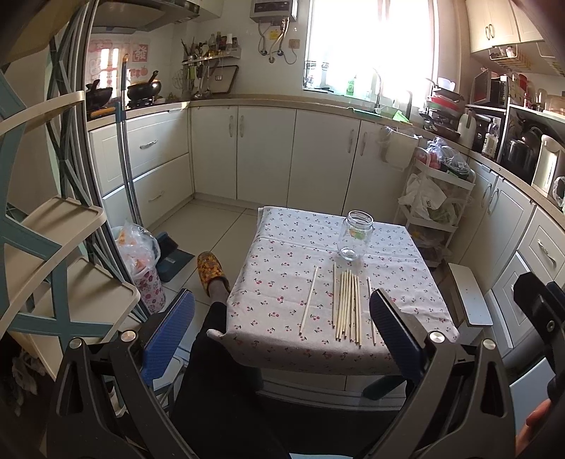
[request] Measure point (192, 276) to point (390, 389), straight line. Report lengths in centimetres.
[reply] 98.0 centimetres
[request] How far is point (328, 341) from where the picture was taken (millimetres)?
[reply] 355 millimetres
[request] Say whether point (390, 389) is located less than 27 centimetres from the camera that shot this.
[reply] No
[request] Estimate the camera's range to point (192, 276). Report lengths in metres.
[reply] 1.006 metres
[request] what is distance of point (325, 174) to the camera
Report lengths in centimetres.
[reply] 128.8 centimetres
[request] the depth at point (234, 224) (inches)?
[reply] 55.8 inches
